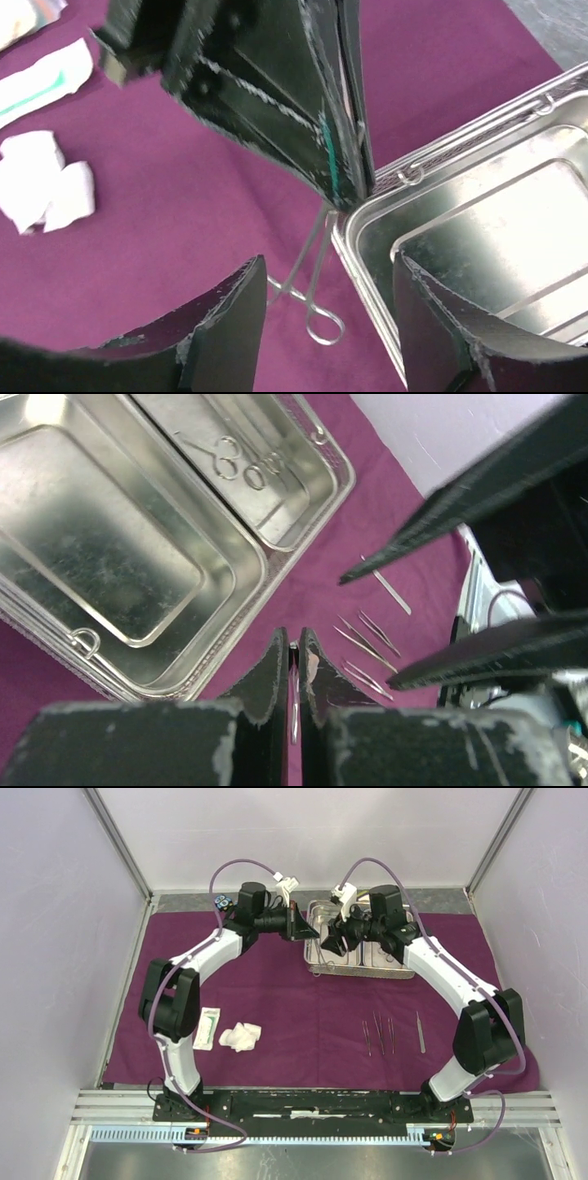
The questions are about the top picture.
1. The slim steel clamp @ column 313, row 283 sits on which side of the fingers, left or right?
left
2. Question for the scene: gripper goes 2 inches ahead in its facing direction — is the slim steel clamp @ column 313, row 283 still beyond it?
yes
